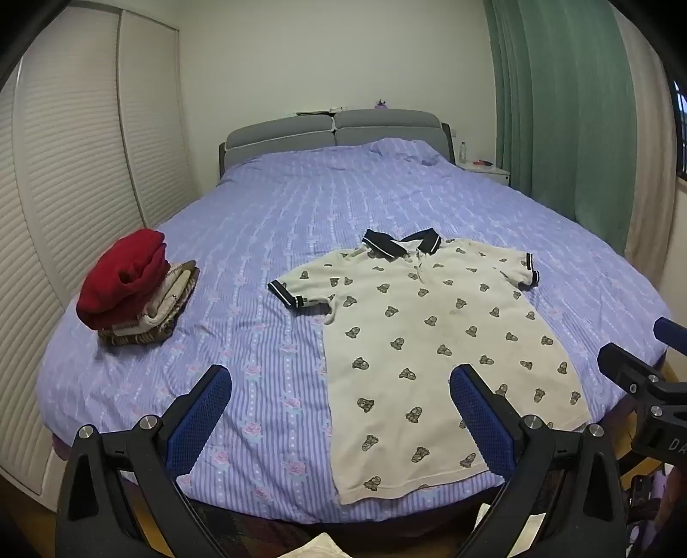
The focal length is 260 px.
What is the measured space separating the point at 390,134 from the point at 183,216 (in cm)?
156.0

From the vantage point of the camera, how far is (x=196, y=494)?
21.0cm

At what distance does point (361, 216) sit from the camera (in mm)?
679

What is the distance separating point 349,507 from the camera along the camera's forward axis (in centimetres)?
22.2

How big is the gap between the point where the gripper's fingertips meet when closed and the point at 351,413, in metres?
0.191

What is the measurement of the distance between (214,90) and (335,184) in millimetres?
1854

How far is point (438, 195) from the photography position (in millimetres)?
798

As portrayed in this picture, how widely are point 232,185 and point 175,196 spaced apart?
904mm

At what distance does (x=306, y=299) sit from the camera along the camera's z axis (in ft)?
1.304

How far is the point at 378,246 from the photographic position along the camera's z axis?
0.509m

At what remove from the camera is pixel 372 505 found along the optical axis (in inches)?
8.74

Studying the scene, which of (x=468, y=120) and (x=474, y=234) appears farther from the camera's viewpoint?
(x=468, y=120)

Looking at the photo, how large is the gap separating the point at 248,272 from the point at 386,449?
413 millimetres

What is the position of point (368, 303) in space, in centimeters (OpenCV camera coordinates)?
(4.5, 1.7, 40.8)

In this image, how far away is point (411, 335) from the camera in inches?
14.25

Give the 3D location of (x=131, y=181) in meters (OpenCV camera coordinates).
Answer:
(-1.389, -0.737, 1.237)

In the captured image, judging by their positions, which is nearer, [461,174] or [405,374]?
[405,374]

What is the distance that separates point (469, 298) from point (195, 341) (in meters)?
0.459

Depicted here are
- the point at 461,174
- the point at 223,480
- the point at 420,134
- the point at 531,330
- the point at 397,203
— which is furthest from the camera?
the point at 420,134

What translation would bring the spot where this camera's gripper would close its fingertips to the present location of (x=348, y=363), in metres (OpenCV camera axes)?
(0.013, 0.057, 0.204)

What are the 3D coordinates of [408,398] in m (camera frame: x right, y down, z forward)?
(0.081, 0.125, 0.286)

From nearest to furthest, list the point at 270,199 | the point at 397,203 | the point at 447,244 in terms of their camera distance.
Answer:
the point at 447,244
the point at 397,203
the point at 270,199

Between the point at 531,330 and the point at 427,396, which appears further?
the point at 531,330

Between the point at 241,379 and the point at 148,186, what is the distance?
186.7cm

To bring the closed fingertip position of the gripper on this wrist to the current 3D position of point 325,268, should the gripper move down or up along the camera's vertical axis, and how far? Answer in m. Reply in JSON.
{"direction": "up", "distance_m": 0.077}

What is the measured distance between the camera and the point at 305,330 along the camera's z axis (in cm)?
38.5

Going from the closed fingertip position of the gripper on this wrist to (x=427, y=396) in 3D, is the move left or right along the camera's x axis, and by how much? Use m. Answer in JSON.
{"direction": "right", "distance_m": 0.104}
